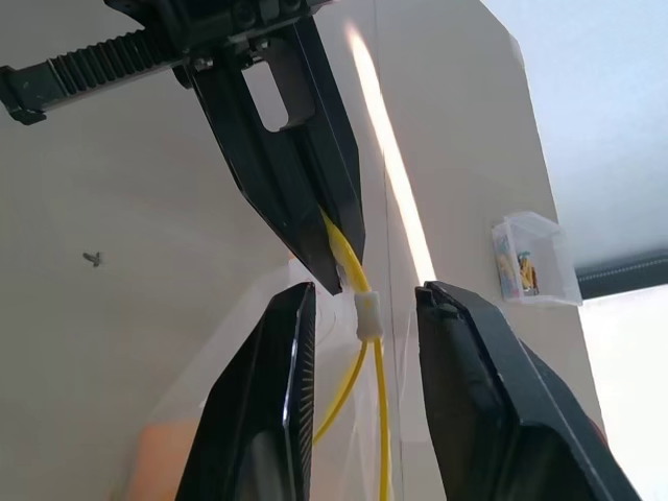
Of the spot at <526, 351> and the spot at <424, 330>, the one with the larger depth is the spot at <424, 330>.
Between the spot at <307, 448> and the spot at <556, 263>, the one lying at greater depth is the spot at <556, 263>.
The spot at <264, 391> has a depth from the camera of 64 millimetres.
The spot at <508, 248> sits 460 millimetres from the camera.
The depth of the spot at <232, 15> is 97 millimetres.
The distance from the spot at <526, 351> to the spot at <264, 391> is 42 millimetres.
The spot at <556, 263> and the spot at <424, 330> are 484 millimetres apart.
